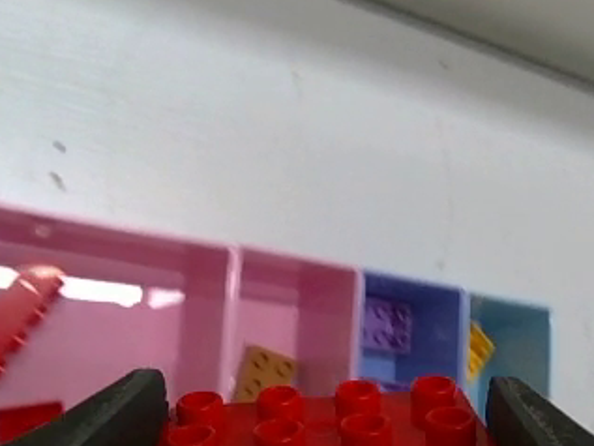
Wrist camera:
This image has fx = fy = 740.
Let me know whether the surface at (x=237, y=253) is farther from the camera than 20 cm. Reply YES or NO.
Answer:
YES
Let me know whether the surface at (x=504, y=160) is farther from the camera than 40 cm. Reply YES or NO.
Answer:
YES
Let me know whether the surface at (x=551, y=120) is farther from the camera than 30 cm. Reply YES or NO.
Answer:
YES
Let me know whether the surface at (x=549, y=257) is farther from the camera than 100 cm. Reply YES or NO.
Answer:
NO
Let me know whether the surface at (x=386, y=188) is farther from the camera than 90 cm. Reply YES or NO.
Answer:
NO
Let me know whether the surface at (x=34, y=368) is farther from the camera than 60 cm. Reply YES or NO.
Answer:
NO
